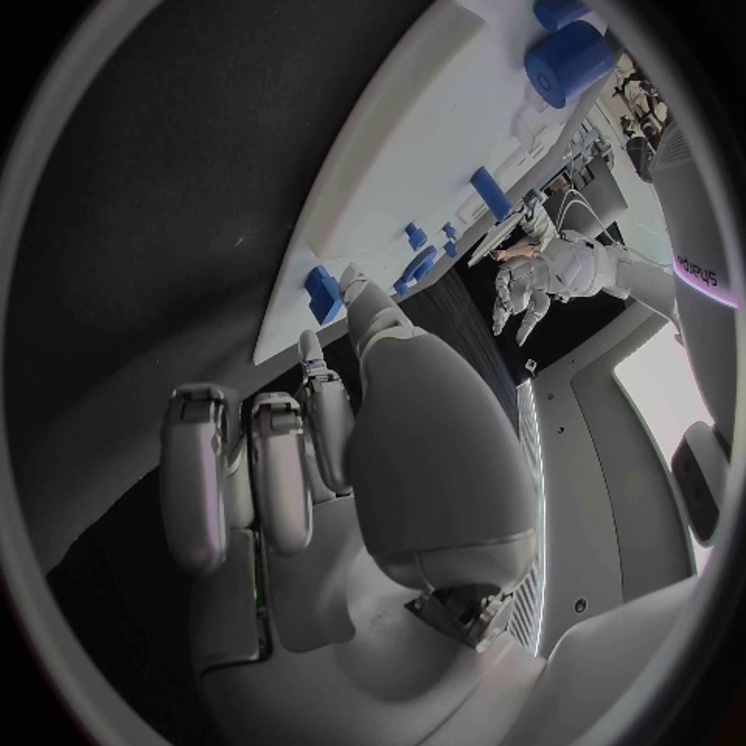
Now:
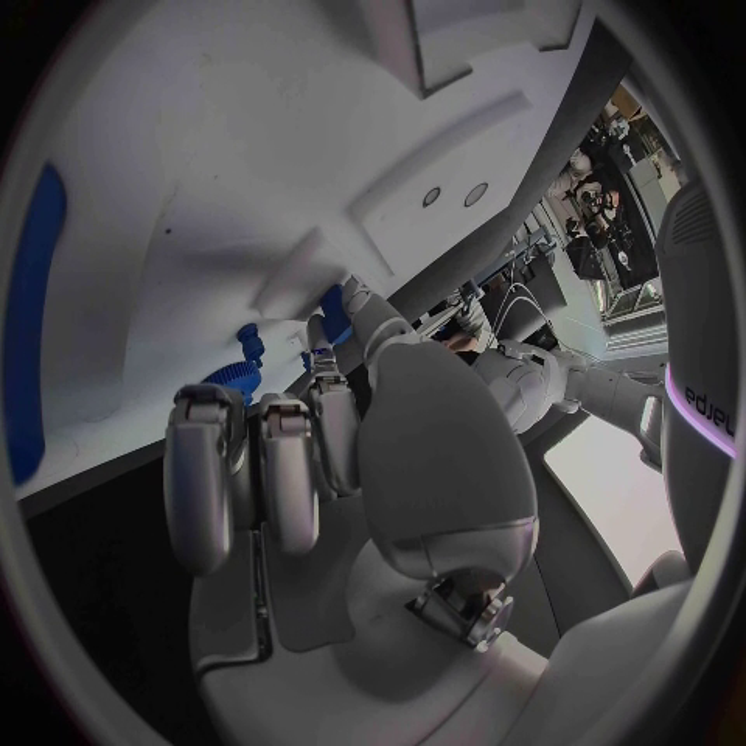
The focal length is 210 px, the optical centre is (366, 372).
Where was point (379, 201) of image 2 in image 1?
[507, 169]
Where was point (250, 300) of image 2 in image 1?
[457, 209]
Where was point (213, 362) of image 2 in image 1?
[428, 241]
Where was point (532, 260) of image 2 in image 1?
[590, 160]
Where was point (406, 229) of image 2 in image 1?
[510, 175]
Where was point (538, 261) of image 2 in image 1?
[597, 162]
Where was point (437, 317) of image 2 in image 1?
[503, 226]
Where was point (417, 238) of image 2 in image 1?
[512, 176]
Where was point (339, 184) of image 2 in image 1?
[497, 166]
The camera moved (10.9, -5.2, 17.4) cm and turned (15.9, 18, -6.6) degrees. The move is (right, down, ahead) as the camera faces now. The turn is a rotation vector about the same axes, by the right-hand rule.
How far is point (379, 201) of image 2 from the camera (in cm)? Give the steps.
Same point in image 1: (507, 169)
Lens distortion: too large to triangulate
Depth ≈ 8.5 cm
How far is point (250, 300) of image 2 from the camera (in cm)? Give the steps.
Same point in image 1: (457, 209)
Lens distortion: too large to triangulate
Depth ≈ 9.9 cm
